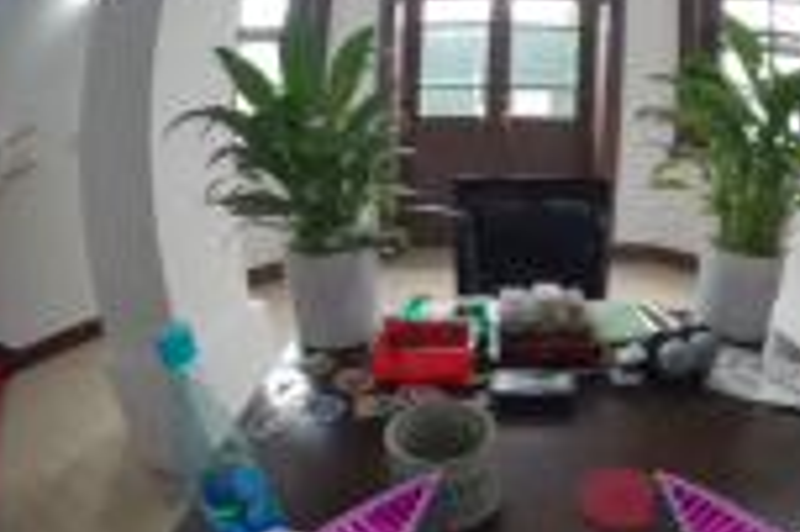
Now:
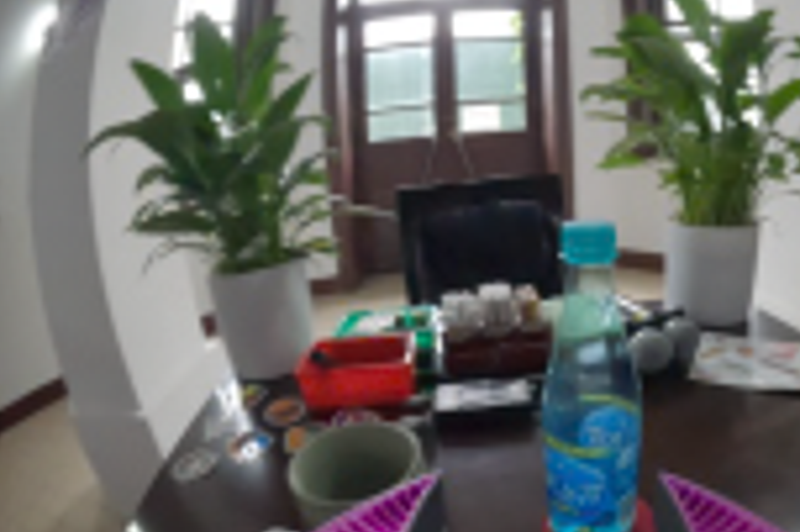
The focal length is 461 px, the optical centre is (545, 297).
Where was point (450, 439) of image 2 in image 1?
[502, 417]
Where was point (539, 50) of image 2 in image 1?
[594, 42]
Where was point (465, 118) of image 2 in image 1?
[516, 102]
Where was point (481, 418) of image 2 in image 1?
[530, 402]
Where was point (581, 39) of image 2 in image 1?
[637, 36]
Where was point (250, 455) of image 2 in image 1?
[323, 418]
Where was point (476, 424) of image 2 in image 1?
[526, 406]
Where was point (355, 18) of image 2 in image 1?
out of view
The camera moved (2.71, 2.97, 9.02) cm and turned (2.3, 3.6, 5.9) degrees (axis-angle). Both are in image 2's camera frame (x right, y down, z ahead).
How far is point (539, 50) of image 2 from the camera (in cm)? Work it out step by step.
In image 1: (594, 42)
Lens distortion: too large to triangulate
Depth by eye ≈ 330.2 cm
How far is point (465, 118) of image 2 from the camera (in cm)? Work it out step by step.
In image 1: (516, 102)
Lens distortion: too large to triangulate
Depth by eye ≈ 348.7 cm
